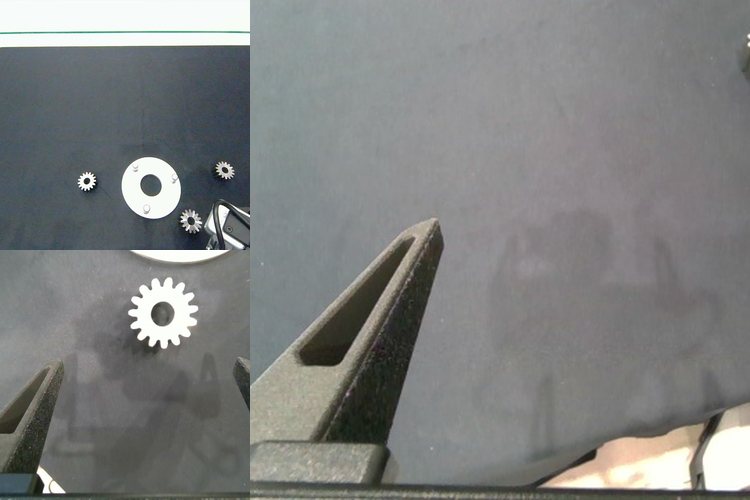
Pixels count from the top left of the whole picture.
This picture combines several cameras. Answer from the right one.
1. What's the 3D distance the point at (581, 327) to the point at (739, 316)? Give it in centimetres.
10cm.
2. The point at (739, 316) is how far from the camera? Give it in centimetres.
27cm.
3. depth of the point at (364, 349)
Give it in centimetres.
8cm.
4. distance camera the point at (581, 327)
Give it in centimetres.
30cm.
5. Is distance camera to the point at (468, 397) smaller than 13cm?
Nope.
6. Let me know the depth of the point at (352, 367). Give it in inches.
3in.
